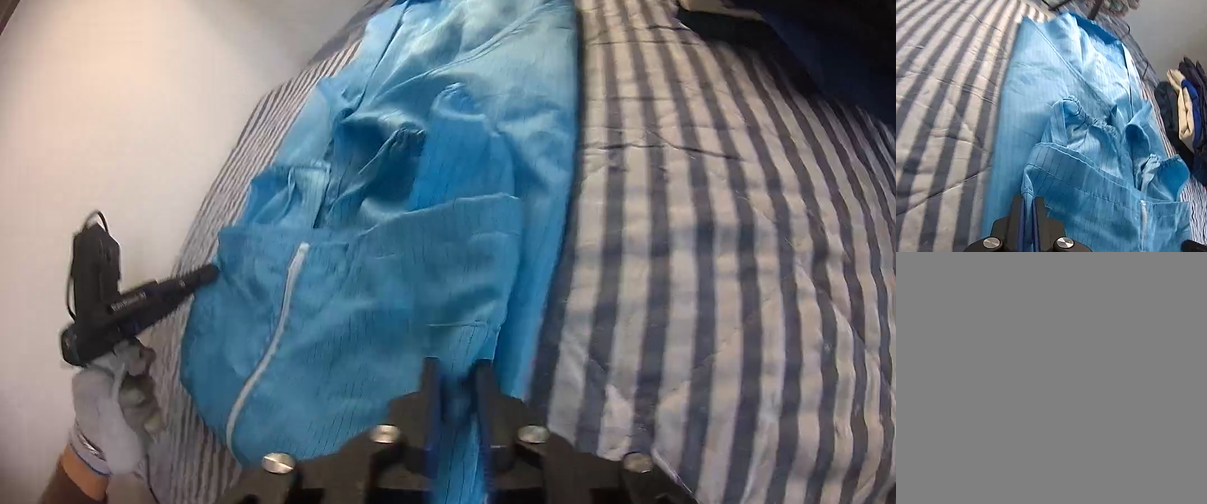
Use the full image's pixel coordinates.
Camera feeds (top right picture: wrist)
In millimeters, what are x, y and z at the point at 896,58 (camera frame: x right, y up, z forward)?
(-136, 67, 140)

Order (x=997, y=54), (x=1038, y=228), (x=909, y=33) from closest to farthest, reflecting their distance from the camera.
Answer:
1. (x=1038, y=228)
2. (x=909, y=33)
3. (x=997, y=54)

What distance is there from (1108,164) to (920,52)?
226mm

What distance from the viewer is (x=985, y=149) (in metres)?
0.151

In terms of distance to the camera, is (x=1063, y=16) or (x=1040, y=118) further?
(x=1063, y=16)

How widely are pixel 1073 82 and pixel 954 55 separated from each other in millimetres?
144

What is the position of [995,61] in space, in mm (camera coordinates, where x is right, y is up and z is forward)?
(-60, 74, 216)

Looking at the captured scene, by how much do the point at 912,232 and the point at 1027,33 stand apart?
10.82 inches

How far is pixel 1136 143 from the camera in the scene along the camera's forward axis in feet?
0.901

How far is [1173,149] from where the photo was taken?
0.466 m

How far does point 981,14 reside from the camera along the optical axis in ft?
0.852

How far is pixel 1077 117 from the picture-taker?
0.215 m

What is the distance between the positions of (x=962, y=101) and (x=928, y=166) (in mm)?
66

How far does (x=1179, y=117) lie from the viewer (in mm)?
470

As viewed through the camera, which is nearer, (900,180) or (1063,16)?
(900,180)

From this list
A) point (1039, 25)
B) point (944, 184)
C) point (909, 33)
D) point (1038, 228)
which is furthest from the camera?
point (1039, 25)

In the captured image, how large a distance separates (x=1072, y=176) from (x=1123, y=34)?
3.636 feet

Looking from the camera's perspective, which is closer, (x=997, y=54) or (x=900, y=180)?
(x=900, y=180)

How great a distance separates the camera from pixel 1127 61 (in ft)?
1.412

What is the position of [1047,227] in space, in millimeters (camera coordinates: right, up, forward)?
(-1, -46, 86)

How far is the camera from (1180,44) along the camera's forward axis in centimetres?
155.5

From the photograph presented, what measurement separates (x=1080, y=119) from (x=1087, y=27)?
0.304 meters

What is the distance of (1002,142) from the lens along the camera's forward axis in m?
0.155
